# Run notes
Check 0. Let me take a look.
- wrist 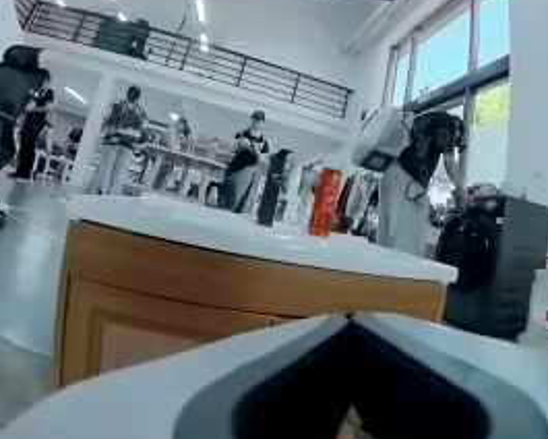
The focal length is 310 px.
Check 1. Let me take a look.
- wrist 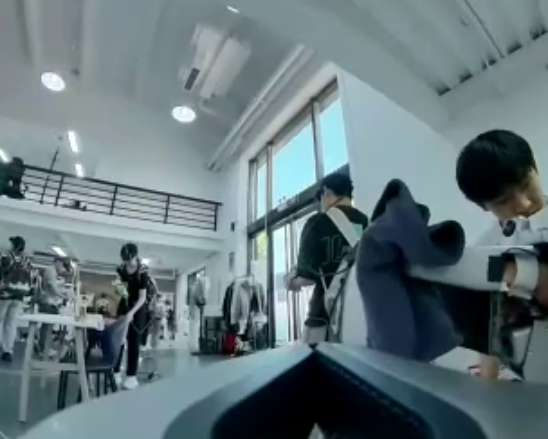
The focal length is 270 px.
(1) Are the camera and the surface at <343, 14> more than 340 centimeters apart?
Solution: no
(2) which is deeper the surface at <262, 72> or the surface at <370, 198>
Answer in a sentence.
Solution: The surface at <262, 72>, it's more distant.
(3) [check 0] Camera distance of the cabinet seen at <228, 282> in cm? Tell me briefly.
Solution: 43 centimeters or so.
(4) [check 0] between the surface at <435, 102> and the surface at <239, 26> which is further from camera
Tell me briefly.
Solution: Looks like the surface at <239, 26>.
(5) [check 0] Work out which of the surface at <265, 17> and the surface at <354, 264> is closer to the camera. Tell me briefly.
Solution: The surface at <354, 264>, it seems.
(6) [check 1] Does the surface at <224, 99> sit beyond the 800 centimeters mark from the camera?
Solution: no
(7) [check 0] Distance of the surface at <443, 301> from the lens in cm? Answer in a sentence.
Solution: The depth is 50 centimeters.
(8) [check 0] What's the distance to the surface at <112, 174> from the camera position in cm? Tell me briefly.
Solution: Close to 419 centimeters.
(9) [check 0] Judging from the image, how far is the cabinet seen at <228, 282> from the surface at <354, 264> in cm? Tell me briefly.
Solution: roughly 19 centimeters
